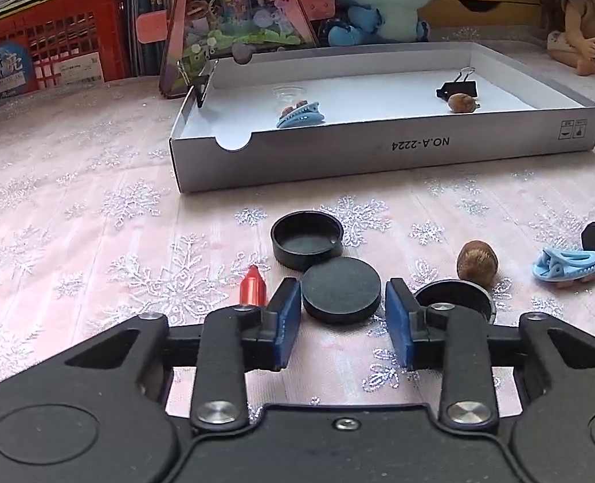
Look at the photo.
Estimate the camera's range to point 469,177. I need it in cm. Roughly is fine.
Around 24 centimeters
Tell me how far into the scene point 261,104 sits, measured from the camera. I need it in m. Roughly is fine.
Around 0.38 meters
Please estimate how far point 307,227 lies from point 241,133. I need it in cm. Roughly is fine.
Around 14 centimeters
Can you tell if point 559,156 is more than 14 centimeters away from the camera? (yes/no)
Yes
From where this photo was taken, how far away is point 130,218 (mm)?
Around 236 millimeters
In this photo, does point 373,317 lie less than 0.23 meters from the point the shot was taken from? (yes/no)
Yes
